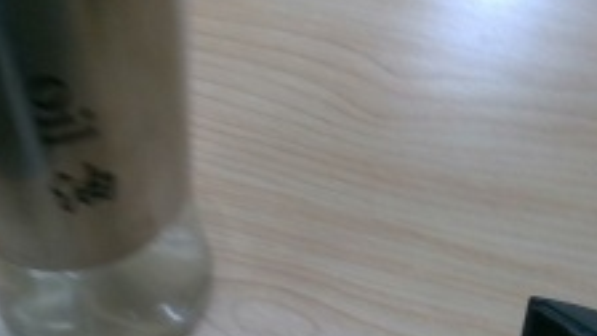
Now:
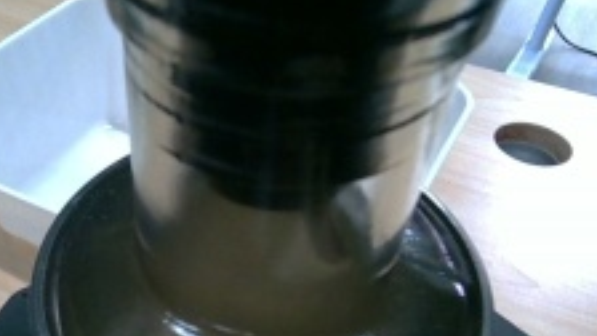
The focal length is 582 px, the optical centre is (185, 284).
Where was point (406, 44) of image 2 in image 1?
moved
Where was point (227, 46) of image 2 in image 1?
moved
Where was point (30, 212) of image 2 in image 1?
out of view
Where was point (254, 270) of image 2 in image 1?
moved
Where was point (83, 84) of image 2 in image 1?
out of view
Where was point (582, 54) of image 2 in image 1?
out of view
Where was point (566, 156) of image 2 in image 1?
out of view
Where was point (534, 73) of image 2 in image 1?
out of view
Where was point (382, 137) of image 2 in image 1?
moved
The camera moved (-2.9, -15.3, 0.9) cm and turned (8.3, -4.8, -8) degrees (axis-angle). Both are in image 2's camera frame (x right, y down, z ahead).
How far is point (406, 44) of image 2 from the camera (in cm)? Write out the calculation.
In image 1: it moved, so can't triangulate
Depth ≈ 4.8 cm
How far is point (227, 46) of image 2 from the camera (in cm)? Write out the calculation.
In image 1: it moved, so can't triangulate
Depth ≈ 5.0 cm
